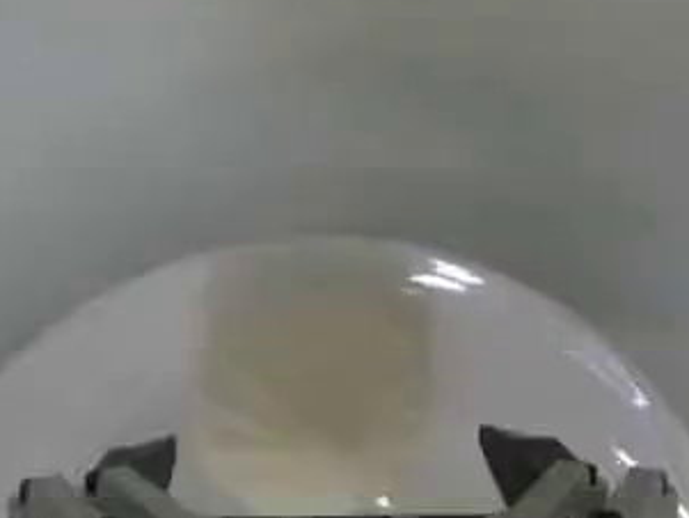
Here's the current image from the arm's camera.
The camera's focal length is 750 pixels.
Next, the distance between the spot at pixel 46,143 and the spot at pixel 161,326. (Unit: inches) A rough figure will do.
3 inches
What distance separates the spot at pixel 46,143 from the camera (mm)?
270 millimeters
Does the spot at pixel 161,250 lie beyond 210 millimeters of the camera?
yes
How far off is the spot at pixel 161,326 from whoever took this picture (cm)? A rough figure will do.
25 centimeters
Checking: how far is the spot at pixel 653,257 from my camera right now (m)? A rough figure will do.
0.29 meters
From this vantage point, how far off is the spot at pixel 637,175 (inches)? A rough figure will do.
12 inches
